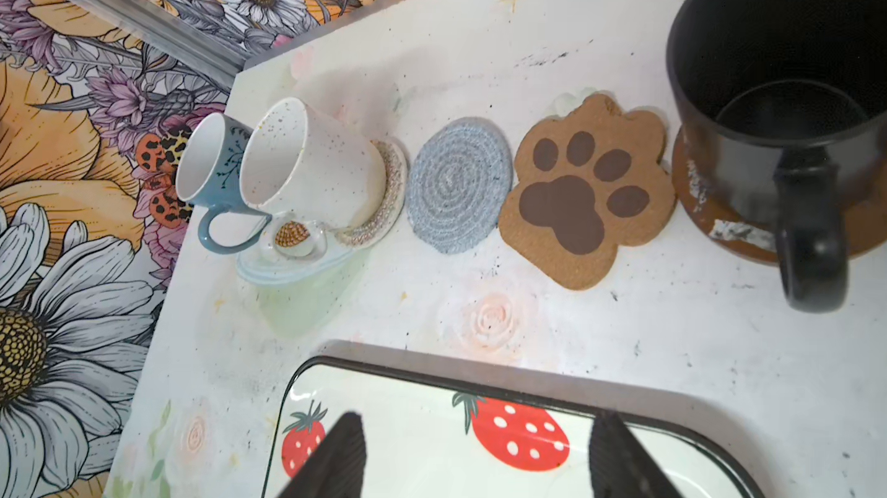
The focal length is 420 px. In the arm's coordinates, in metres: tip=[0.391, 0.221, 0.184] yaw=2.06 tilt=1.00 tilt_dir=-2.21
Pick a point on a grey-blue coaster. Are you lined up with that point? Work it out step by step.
Grey-blue coaster: pixel (461, 173)
Going straight down, the gripper lands at: (647, 402)
Gap right in the image: about -0.121 m
Gap up in the image: about 0.158 m
Image right, in the arm's axes = (cos(yaw), sin(yaw)) = (cos(2.06), sin(2.06)) = (-0.470, 0.883)
Image up, in the arm's axes = (-sin(yaw), cos(yaw)) = (-0.883, -0.470)
Move = gap right * image right + gap up * image up = -0.121 * (-0.470, 0.883) + 0.158 * (-0.883, -0.470) = (-0.083, -0.181) m
New position = tip + move = (0.391, 0.221) + (-0.083, -0.181) = (0.308, 0.040) m
Distance to move = sqrt((-0.083)^2 + (-0.181)^2) = 0.199 m
Lined up (within 0.02 m)? 0.199 >= 0.02, so no
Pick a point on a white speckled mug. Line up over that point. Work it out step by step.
White speckled mug: pixel (312, 168)
Going straight down, the gripper lands at: (647, 402)
Gap right in the image: about -0.199 m
Gap up in the image: about 0.150 m
Image right, in the arm's axes = (cos(yaw), sin(yaw)) = (cos(2.06), sin(2.06)) = (-0.470, 0.883)
Image up, in the arm's axes = (-sin(yaw), cos(yaw)) = (-0.883, -0.470)
Move = gap right * image right + gap up * image up = -0.199 * (-0.470, 0.883) + 0.150 * (-0.883, -0.470) = (-0.039, -0.246) m
New position = tip + move = (0.391, 0.221) + (-0.039, -0.246) = (0.352, -0.025) m
Distance to move = sqrt((-0.039)^2 + (-0.246)^2) = 0.249 m
Lined up before moving (within 0.02 m)? 0.249 >= 0.02, so no
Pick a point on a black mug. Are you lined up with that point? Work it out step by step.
Black mug: pixel (816, 31)
Going straight down, the gripper lands at: (647, 402)
Gap right in the image: about 0.107 m
Gap up in the image: about 0.144 m
Image right, in the arm's axes = (cos(yaw), sin(yaw)) = (cos(2.06), sin(2.06)) = (-0.470, 0.883)
Image up, in the arm's axes = (-sin(yaw), cos(yaw)) = (-0.883, -0.470)
Move = gap right * image right + gap up * image up = 0.107 * (-0.470, 0.883) + 0.144 * (-0.883, -0.470) = (-0.177, 0.027) m
New position = tip + move = (0.391, 0.221) + (-0.177, 0.027) = (0.214, 0.248) m
Distance to move = sqrt((-0.177)^2 + 0.027^2) = 0.179 m
Lined up (within 0.02 m)? 0.179 >= 0.02, so no
